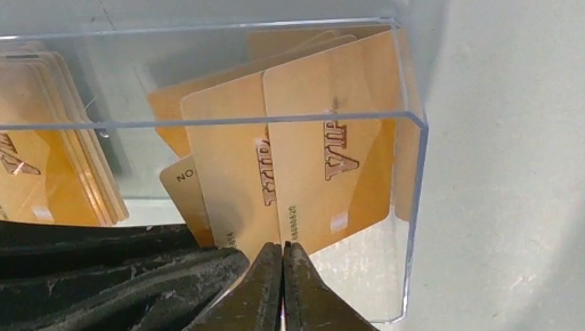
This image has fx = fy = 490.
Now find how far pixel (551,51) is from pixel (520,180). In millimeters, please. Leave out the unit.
60

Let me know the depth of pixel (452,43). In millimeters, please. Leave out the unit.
177

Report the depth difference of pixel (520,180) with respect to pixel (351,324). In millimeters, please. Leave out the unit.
128

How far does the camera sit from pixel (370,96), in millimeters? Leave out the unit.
174

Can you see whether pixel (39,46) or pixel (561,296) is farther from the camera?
pixel (561,296)

